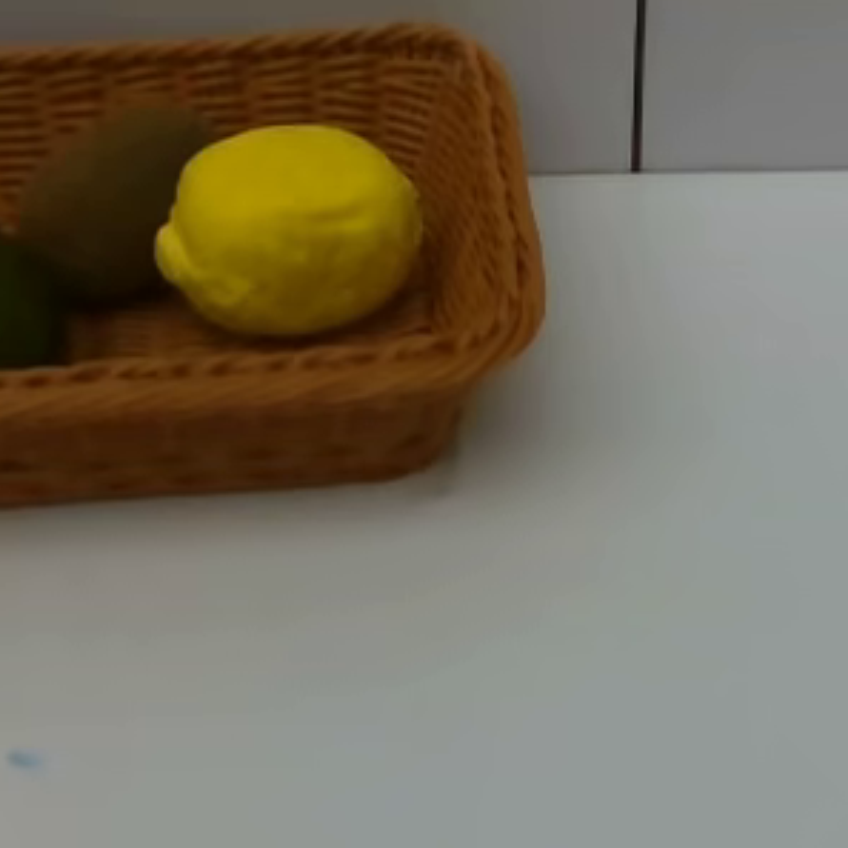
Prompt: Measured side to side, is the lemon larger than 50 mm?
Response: yes

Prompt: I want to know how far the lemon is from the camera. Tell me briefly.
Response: The range from the camera to the lemon is 540 mm.

